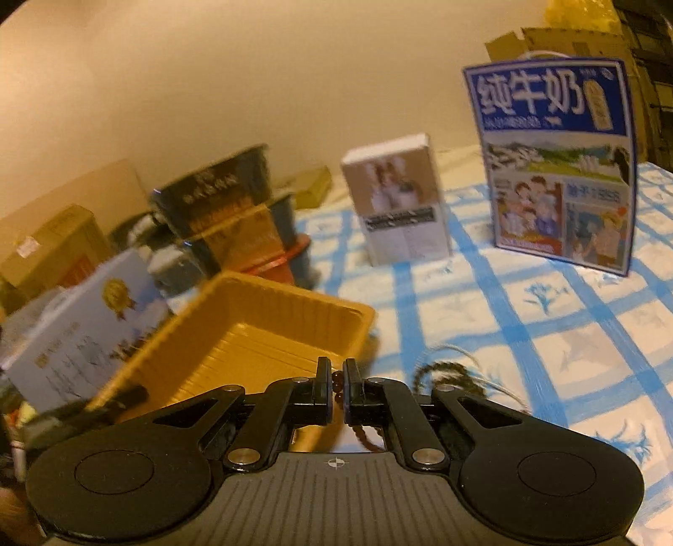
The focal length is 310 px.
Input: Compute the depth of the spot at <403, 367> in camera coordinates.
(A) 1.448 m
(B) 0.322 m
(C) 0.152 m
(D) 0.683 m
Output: (B) 0.322 m
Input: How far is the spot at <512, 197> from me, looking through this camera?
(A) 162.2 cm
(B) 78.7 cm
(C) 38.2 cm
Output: (C) 38.2 cm
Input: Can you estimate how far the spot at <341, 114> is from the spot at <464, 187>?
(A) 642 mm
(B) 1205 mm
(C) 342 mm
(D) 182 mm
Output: (A) 642 mm
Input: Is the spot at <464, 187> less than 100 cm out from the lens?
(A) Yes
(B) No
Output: (A) Yes
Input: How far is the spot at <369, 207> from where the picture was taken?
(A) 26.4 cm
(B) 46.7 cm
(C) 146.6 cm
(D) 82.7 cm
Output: (B) 46.7 cm
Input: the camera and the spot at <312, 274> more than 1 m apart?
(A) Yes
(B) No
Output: (B) No
